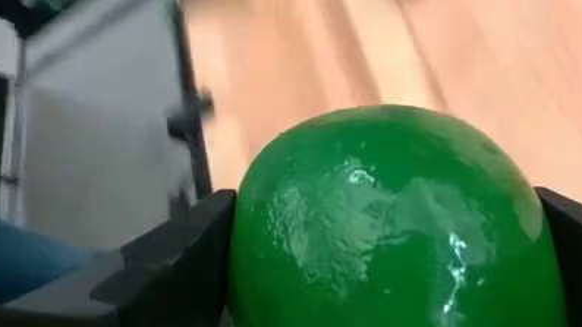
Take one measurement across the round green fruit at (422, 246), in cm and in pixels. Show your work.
True span: about 5.8 cm
Edges: (232, 246), (551, 246)
Span in the image = 551 - 232 = 319 px
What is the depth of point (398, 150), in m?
0.083
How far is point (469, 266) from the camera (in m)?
0.075
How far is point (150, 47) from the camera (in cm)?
197.4
